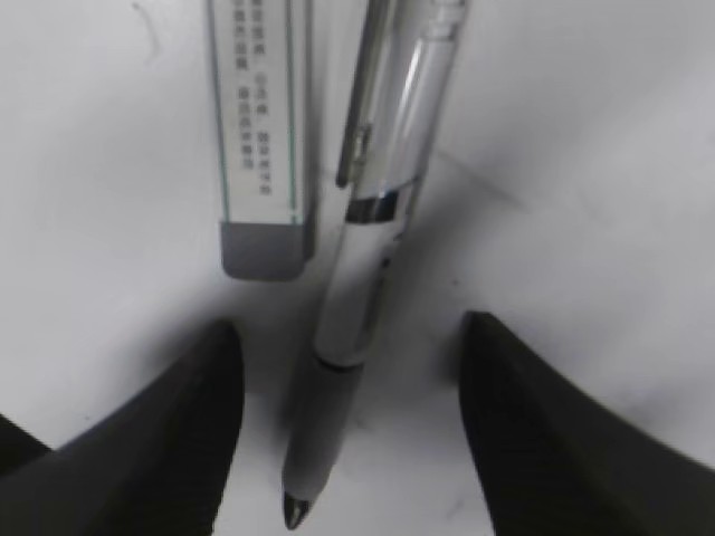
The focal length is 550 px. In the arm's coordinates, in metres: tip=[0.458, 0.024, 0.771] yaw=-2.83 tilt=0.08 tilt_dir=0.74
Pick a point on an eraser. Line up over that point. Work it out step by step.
Eraser: pixel (259, 134)
Spot straight below the gripper: (353, 362)
Offset right in the image ≈ -0.015 m
Offset up in the image ≈ 0.053 m
Image right, in the arm's axes = (cos(yaw), sin(yaw)) = (cos(-2.83), sin(-2.83)) = (-0.952, -0.307)
Image up, in the arm's axes = (-sin(yaw), cos(yaw)) = (0.307, -0.952)
Move = offset right × image right + offset up × image up = -0.015 × (-0.952, -0.307) + 0.053 × (0.307, -0.952) = (0.031, -0.046) m
New position = tip + move = (0.458, 0.024) + (0.031, -0.046) = (0.489, -0.022) m
Length of the move = √(0.031² + (-0.046)²) = 0.055 m
Lined up to begin with (within 0.02 m)? 0.055 ≥ 0.02, so no
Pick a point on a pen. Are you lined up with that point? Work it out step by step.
Pen: pixel (358, 290)
Spot straight below the gripper: (353, 362)
Offset right in the image ≈ 0.001 m
Offset up in the image ≈ 0.022 m
Image right, in the arm's axes = (cos(yaw), sin(yaw)) = (cos(-2.83), sin(-2.83)) = (-0.952, -0.307)
Image up, in the arm's axes = (-sin(yaw), cos(yaw)) = (0.307, -0.952)
Move = offset right × image right + offset up × image up = 0.001 × (-0.952, -0.307) + 0.022 × (0.307, -0.952) = (0.006, -0.021) m
New position = tip + move = (0.458, 0.024) + (0.006, -0.021) = (0.464, 0.003) m
Length of the move = √(0.006² + (-0.021)²) = 0.022 m
Lined up (within 0.02 m)? 0.022 ≥ 0.02, so no
